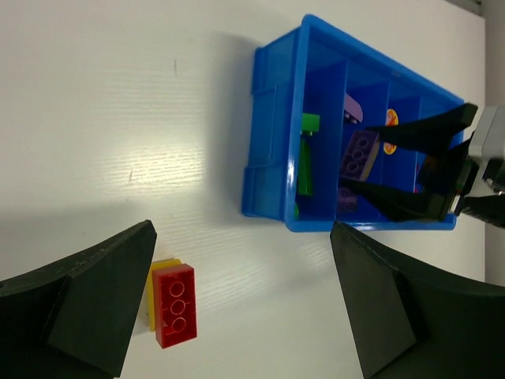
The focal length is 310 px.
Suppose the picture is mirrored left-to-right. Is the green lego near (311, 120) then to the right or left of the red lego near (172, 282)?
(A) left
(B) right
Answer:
A
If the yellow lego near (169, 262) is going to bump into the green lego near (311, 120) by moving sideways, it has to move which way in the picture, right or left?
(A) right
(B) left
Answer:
A
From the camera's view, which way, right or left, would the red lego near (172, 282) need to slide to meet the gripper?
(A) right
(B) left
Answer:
A
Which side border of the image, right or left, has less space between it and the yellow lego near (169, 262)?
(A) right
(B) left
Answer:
B
